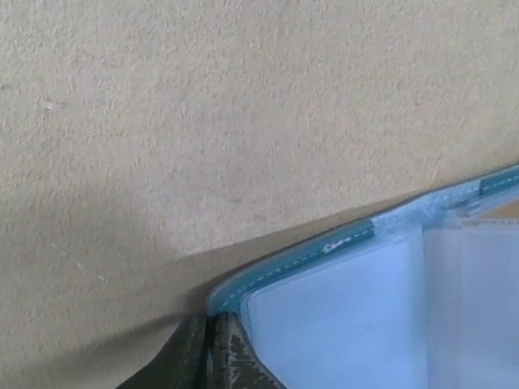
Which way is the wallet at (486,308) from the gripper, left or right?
Right.
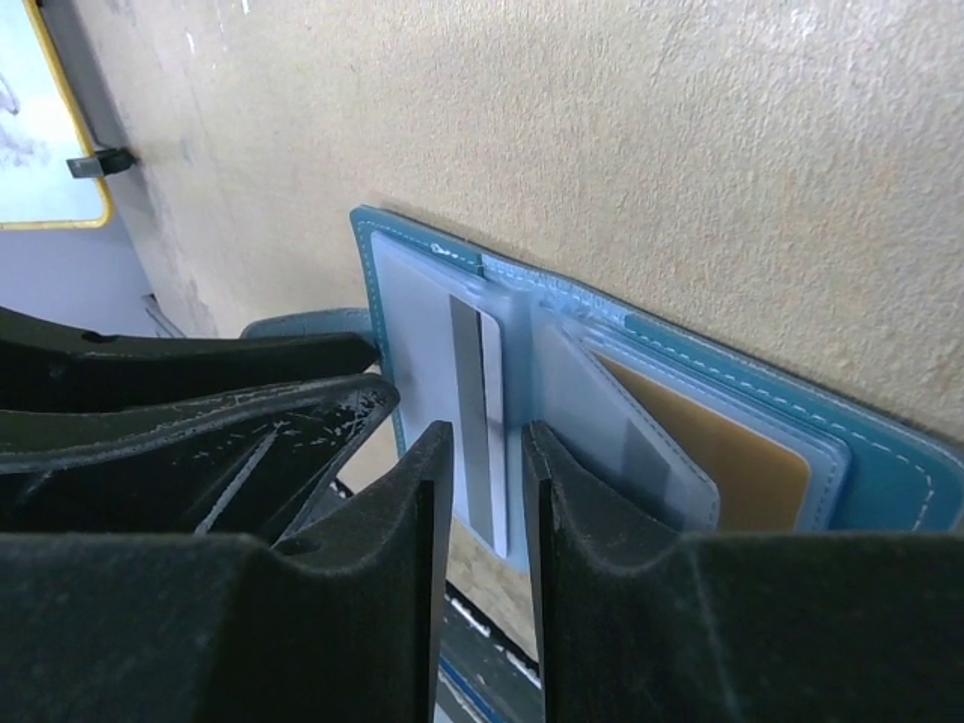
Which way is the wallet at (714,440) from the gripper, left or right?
Right.
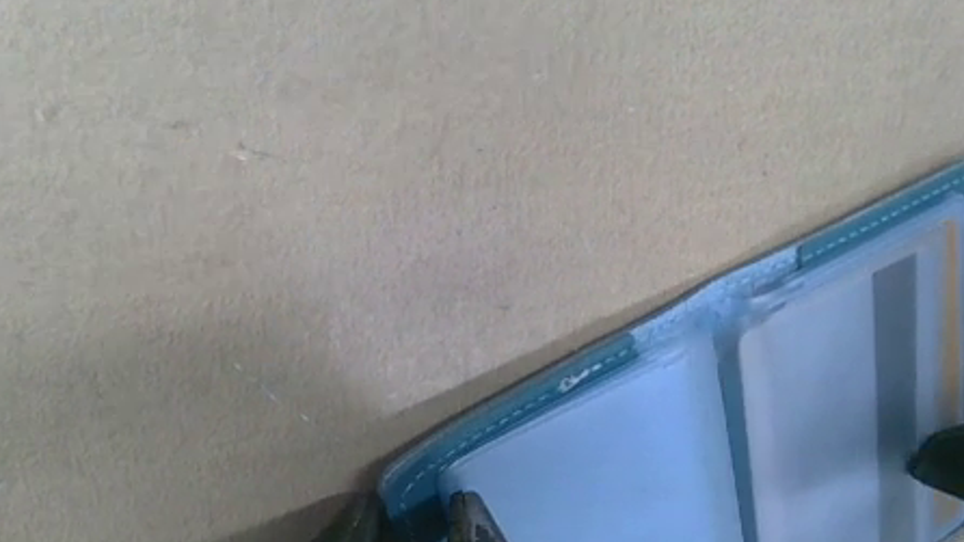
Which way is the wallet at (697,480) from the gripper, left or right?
Right.
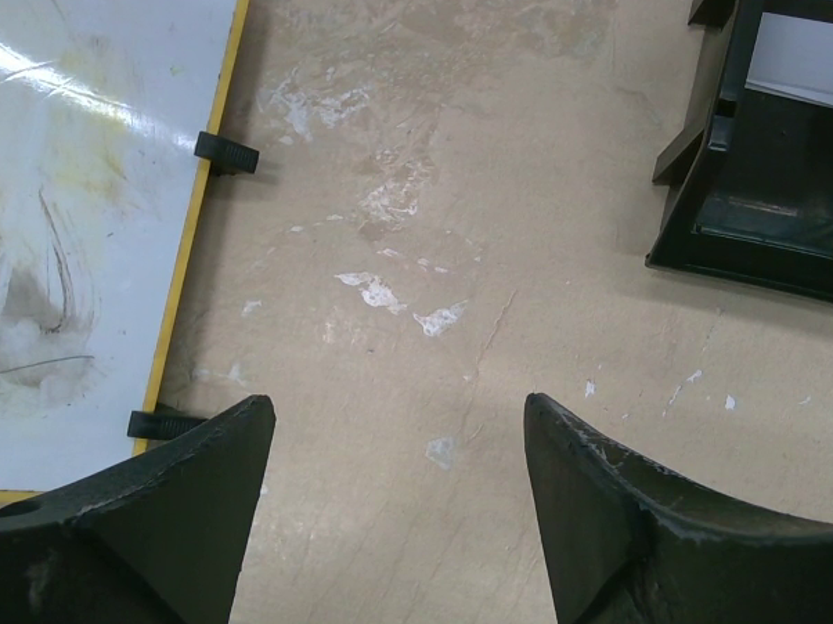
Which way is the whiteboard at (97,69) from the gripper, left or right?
Left.
